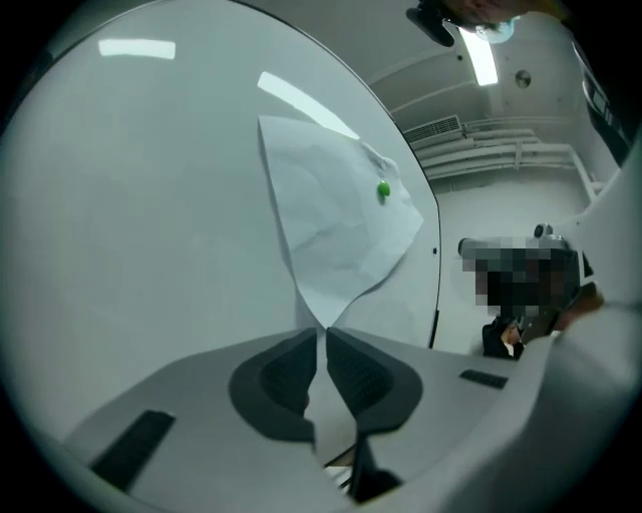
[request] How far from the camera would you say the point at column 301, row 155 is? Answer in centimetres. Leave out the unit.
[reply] 13.5
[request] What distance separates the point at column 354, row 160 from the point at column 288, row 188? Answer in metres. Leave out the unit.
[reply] 0.125
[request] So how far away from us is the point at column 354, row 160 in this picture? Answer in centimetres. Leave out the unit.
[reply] 19.1
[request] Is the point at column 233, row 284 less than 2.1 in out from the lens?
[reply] Nope.
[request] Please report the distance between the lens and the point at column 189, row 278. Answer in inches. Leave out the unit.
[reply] 3.0
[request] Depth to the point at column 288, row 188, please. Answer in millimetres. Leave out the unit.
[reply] 125
